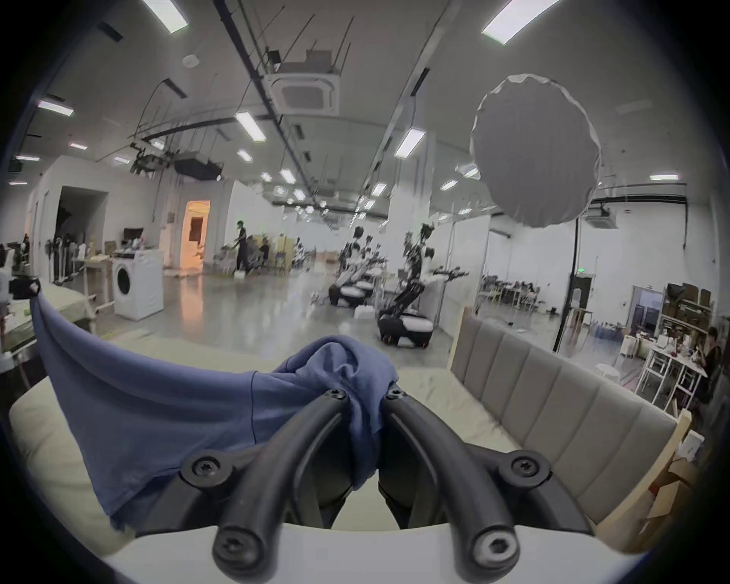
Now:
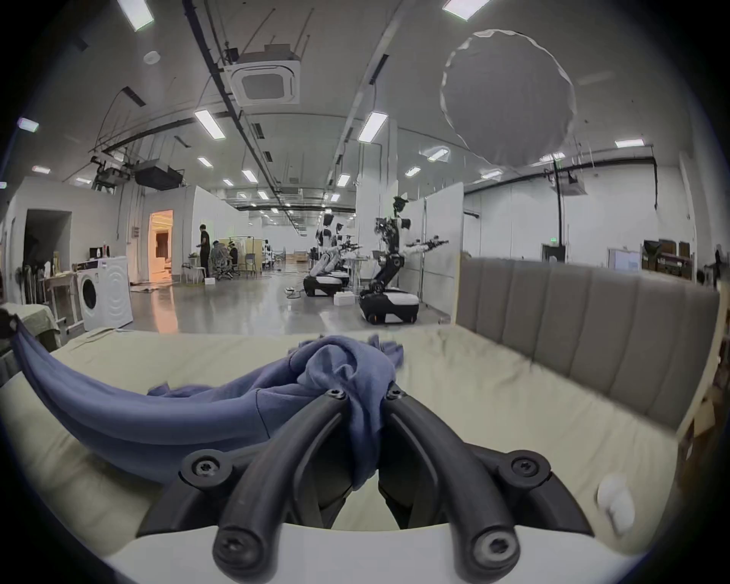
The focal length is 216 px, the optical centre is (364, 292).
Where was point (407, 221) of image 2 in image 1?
[431, 250]
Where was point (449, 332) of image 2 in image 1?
[440, 380]
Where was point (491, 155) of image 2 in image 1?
[511, 209]
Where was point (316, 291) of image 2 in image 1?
[339, 300]
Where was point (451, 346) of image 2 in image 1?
[435, 395]
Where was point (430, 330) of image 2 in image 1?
[425, 375]
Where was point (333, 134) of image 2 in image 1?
[372, 141]
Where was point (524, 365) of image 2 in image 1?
[488, 427]
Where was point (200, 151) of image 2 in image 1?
[240, 145]
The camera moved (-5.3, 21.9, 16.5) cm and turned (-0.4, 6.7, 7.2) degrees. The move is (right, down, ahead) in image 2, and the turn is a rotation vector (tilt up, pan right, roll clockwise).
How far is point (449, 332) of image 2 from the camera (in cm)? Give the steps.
Match in image 1: (440, 380)
Lens distortion: too large to triangulate
Depth ≈ 91.1 cm
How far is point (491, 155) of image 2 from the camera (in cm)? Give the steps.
Match in image 1: (511, 209)
Lens distortion: too large to triangulate
Depth ≈ 94.6 cm
